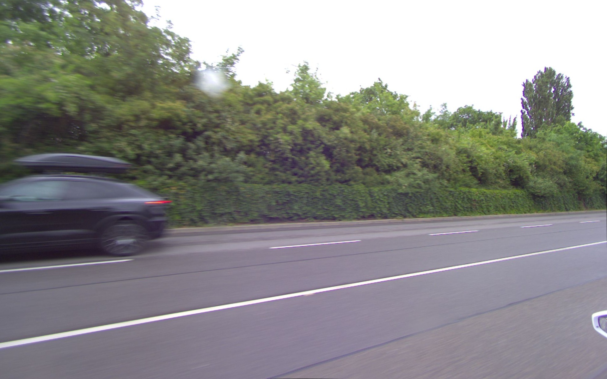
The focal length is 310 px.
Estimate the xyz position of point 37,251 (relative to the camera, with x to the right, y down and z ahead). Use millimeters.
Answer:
(-5658, 1221, 6568)

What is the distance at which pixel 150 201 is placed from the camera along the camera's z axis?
6.81 m

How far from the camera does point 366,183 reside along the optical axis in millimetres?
14813

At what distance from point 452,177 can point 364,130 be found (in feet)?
21.2

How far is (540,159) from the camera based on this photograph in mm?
22920

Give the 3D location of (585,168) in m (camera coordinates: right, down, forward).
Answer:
(25.29, -2.06, 28.11)

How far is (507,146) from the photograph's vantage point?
2164cm

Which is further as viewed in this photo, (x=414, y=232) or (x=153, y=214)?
(x=414, y=232)

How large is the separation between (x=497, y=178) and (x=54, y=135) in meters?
24.1

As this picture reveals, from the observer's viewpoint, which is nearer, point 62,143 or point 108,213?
point 108,213

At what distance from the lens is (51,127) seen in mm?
9450

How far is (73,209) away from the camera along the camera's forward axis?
609cm

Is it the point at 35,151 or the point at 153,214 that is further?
the point at 35,151

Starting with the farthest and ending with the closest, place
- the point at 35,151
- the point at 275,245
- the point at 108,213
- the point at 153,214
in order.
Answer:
the point at 35,151, the point at 275,245, the point at 153,214, the point at 108,213

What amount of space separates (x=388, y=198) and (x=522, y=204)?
12.3 m

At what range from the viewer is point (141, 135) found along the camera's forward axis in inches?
403

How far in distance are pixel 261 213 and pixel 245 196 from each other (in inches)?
35.3

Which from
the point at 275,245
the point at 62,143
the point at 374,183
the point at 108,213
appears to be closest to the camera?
the point at 108,213

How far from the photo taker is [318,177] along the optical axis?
14.1 metres

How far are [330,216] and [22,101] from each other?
34.8ft

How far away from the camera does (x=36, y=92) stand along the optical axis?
28.5 ft

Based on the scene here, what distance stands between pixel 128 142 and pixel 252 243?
229 inches

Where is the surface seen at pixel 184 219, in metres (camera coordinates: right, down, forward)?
(-2.79, 0.63, 7.17)
